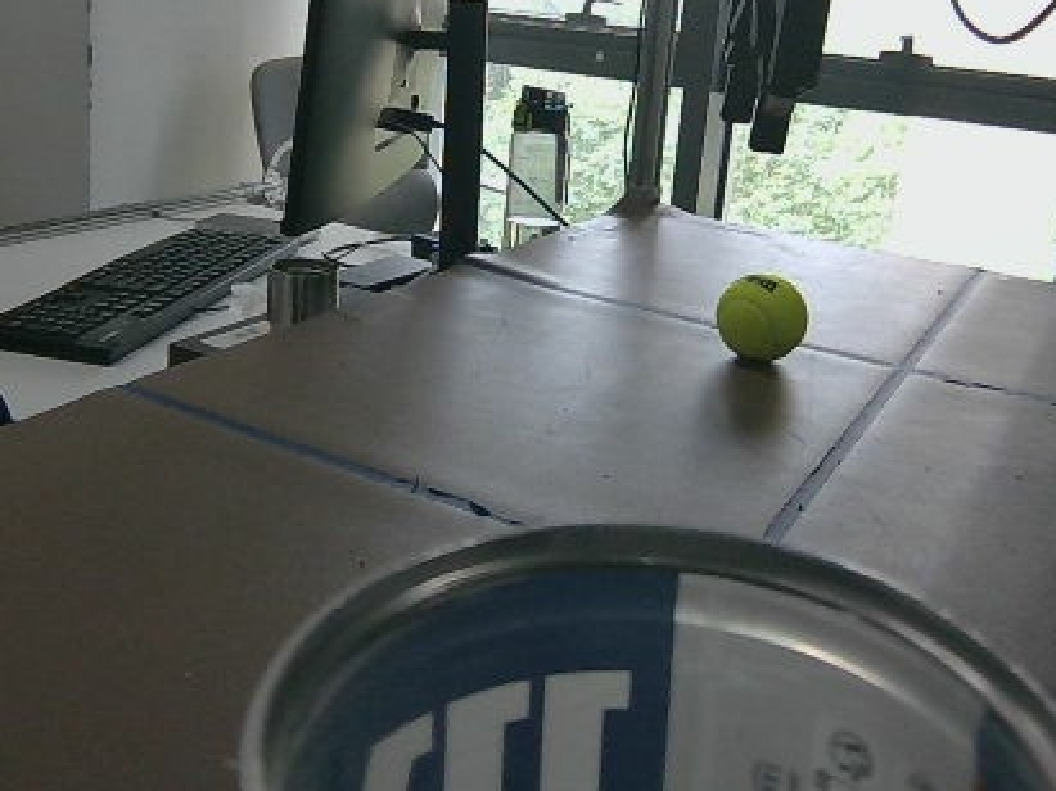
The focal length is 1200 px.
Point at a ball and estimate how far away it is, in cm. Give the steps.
Pixel: (759, 309)
Opposite edges: (718, 317), (808, 317)
Size in the image = 808 - 718 = 90 px
Actual size: about 6.5 cm
Distance from the camera = focal length * actual size / size in the image = 1200 * 6.5 / 90 = 86.7 cm
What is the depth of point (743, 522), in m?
0.633
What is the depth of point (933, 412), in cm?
82.3
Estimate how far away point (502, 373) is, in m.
0.825
